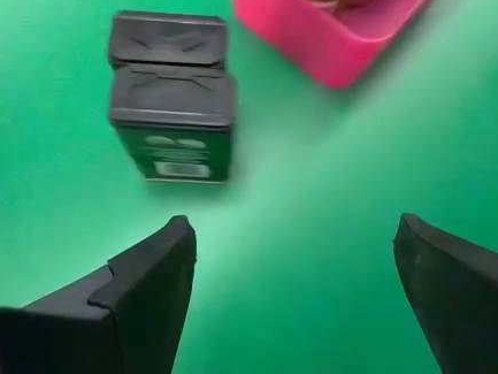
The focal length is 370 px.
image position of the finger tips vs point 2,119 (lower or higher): Lower.
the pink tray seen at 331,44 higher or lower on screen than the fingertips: Higher.
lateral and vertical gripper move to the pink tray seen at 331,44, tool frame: 3.4 centimeters right, 5.0 centimeters up.
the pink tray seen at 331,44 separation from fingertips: 16.1 centimeters.
